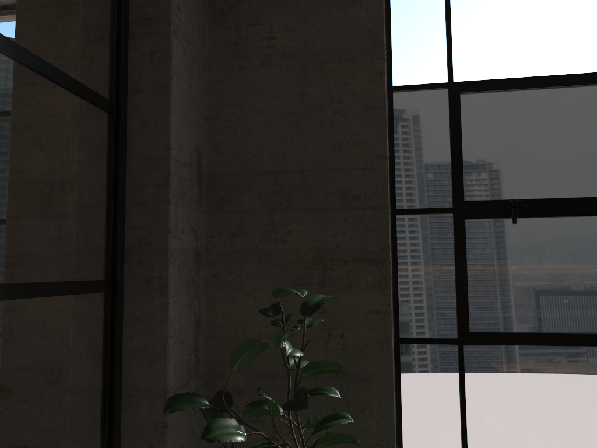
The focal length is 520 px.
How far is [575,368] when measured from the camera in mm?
2363

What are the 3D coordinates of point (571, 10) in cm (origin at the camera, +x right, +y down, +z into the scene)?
(132, -103, 250)

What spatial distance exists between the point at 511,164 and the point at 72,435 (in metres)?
2.21

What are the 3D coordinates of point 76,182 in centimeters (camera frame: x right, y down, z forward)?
(-84, -15, 195)

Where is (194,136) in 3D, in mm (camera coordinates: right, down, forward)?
(-506, -427, 2514)

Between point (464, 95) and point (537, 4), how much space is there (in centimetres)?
56

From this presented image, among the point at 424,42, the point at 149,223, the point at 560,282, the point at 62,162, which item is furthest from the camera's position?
the point at 424,42

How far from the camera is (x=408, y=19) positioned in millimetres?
2630

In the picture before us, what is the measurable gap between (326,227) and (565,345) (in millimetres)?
1222

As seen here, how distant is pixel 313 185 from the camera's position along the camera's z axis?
8.41 ft

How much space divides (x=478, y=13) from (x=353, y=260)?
1378mm

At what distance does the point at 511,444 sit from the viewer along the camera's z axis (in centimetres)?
238

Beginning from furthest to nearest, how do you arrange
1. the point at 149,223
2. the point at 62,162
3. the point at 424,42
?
the point at 424,42
the point at 149,223
the point at 62,162

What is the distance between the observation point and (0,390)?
1.54m

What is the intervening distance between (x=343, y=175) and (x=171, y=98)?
89cm

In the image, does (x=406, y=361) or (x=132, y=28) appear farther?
(x=406, y=361)

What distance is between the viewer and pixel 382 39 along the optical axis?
2570 millimetres

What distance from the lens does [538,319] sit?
7.89ft

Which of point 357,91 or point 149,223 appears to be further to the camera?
point 357,91

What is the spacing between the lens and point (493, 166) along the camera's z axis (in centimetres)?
250

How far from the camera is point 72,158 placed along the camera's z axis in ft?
6.33

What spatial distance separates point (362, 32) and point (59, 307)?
1.87 m

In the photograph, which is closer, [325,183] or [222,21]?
[325,183]
